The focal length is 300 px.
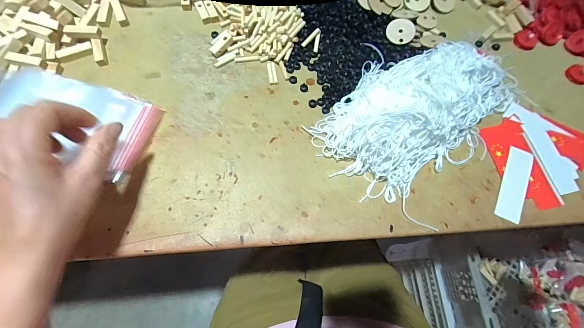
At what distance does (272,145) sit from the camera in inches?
13.41

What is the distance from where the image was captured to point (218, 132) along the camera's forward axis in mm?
342

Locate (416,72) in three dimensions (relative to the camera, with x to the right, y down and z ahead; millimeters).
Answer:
(135, -100, 326)

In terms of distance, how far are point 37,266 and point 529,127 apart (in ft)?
1.564

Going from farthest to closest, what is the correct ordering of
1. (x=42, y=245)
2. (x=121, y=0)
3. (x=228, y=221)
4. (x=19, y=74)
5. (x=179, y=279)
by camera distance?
1. (x=179, y=279)
2. (x=121, y=0)
3. (x=19, y=74)
4. (x=228, y=221)
5. (x=42, y=245)

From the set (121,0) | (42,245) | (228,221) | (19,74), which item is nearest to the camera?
(42,245)

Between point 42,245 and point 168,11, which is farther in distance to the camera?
point 168,11

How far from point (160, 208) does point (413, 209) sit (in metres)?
0.265

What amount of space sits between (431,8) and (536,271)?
1.901 feet

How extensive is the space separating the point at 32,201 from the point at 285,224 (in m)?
0.203

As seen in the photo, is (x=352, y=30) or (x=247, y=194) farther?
(x=352, y=30)

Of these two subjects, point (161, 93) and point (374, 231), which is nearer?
point (374, 231)

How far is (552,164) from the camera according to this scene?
32.1cm

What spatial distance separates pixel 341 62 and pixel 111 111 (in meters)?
0.273

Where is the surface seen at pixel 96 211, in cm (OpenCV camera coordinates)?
(-19.6, 4.8, 30.0)

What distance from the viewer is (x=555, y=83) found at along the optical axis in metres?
0.366

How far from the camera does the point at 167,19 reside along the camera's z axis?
39.4 cm

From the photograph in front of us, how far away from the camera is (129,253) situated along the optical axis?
0.948 ft

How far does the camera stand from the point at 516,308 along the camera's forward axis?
640 mm

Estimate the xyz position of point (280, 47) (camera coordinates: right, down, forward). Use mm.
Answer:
(-14, -144, 372)

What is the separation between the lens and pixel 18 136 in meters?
0.215

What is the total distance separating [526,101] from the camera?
1.167ft

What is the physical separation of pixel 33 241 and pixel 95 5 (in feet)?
1.048
